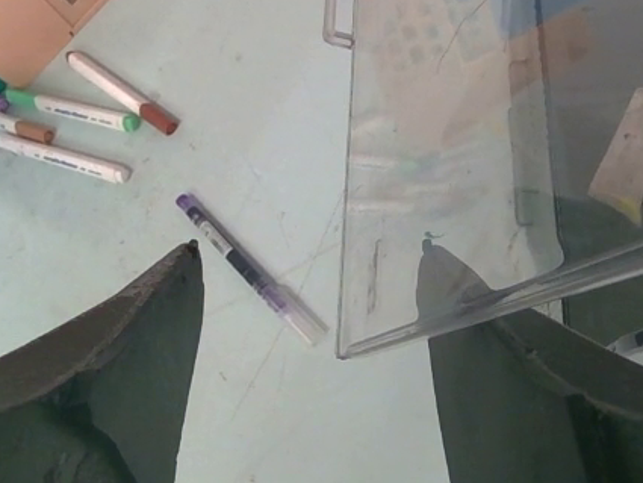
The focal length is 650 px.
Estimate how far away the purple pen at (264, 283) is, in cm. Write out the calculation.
Physical span ≈ 14.0 cm
Edge pixels: (177, 199), (321, 338)
Apparent span = √((321 - 177)² + (338 - 199)²) = 200 px
Distance from the camera = focal length · physical span / apparent span = 650 · 14.0 / 200 = 45.5 cm
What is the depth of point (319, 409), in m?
0.39
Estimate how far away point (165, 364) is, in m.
0.11
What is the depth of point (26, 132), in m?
0.51
